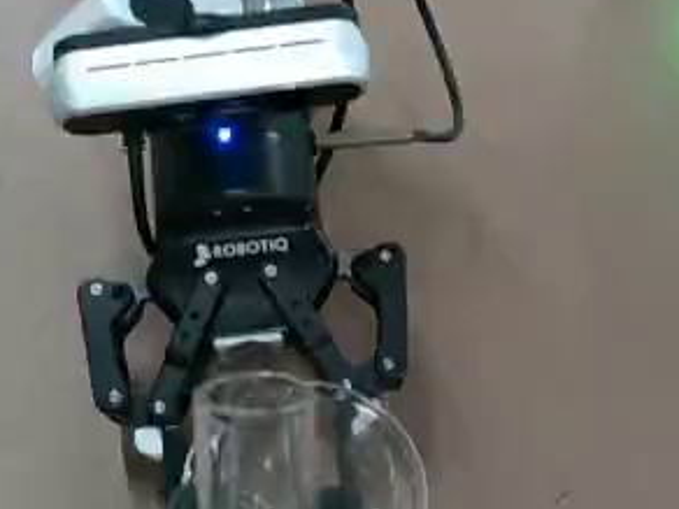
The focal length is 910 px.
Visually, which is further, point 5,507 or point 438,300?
point 438,300

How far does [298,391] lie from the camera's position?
15.4 cm

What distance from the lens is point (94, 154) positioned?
1.691ft

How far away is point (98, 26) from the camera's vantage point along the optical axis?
1.122ft

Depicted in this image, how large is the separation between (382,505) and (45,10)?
0.429m

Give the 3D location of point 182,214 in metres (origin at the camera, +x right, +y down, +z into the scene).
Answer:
(-0.065, -0.016, 0.374)

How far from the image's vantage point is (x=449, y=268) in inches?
18.80

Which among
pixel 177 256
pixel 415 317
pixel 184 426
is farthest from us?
pixel 415 317

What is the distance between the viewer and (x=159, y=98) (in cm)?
32.3

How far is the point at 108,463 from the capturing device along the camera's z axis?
1.270 feet

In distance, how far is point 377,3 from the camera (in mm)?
641

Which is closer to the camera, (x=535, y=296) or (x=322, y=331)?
(x=322, y=331)

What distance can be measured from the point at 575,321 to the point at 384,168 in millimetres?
142

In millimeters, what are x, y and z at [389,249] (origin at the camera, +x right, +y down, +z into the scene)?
(22, -2, 403)

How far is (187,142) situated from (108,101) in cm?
5.0

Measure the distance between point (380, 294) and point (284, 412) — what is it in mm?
254

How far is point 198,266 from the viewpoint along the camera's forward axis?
14.79 inches

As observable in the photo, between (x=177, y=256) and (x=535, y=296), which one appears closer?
(x=177, y=256)

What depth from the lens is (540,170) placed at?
1.753 ft

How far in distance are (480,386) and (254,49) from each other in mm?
196

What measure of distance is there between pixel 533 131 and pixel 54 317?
0.305 m

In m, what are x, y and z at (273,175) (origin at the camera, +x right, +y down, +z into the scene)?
(-0.027, -0.032, 0.369)

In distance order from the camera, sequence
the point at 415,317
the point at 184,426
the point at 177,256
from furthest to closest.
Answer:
the point at 415,317
the point at 177,256
the point at 184,426
